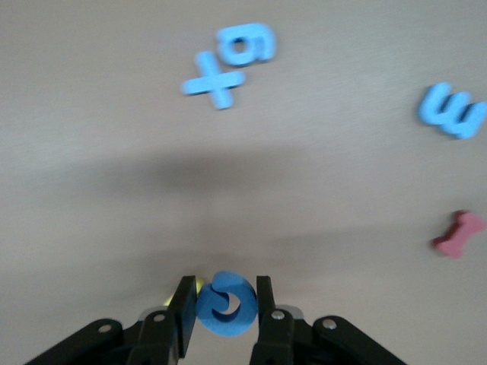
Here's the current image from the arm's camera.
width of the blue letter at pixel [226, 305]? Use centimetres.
3 centimetres
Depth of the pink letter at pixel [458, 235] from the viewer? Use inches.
8 inches
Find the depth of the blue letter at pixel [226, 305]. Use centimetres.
15 centimetres
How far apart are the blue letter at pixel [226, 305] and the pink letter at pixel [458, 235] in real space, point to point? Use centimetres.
16 centimetres
